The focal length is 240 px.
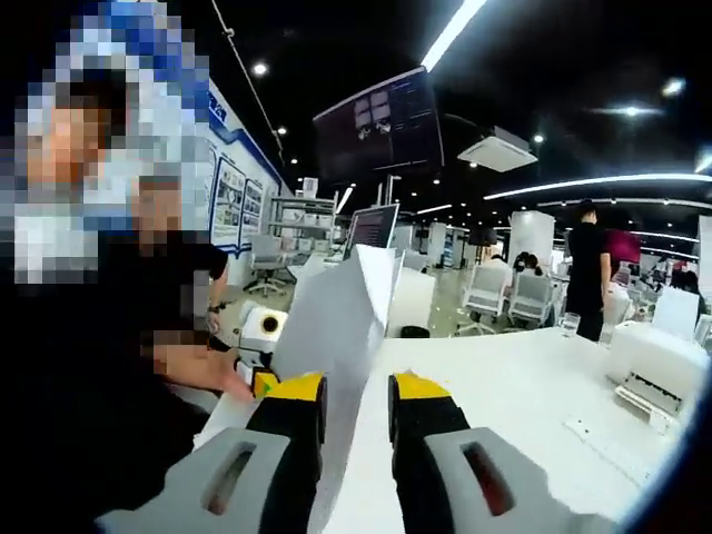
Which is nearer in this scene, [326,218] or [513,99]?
[513,99]

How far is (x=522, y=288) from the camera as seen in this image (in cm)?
230.0

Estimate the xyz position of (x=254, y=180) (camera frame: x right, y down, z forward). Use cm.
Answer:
(-170.1, -148.5, 341.4)

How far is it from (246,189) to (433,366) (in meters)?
3.61

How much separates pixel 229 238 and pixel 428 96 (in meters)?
3.11

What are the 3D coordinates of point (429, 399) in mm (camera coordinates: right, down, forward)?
(28, 50, 78)

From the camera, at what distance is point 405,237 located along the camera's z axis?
4.06m

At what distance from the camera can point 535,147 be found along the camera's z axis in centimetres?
227.1

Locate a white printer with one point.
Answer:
(656, 367)

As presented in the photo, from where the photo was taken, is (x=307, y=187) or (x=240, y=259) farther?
(x=307, y=187)

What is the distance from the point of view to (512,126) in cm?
215.9

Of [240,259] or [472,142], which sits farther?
[240,259]

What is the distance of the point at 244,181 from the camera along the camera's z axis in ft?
10.08

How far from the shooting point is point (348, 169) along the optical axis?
857 millimetres

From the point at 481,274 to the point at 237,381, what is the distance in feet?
8.87

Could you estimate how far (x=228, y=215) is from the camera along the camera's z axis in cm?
278.4

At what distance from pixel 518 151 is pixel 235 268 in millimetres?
4369

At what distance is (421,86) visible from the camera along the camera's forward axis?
540mm

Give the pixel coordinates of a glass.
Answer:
(570, 324)
